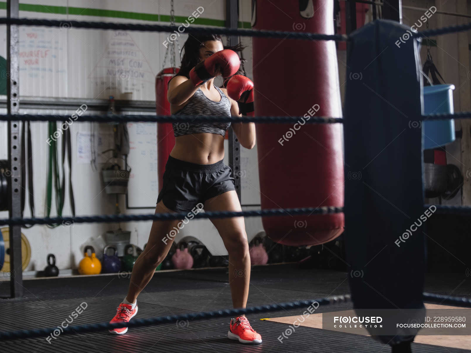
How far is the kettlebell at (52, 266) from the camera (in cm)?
512.5
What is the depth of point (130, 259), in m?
5.387
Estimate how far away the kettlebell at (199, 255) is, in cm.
566.0
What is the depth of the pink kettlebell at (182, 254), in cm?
549.6
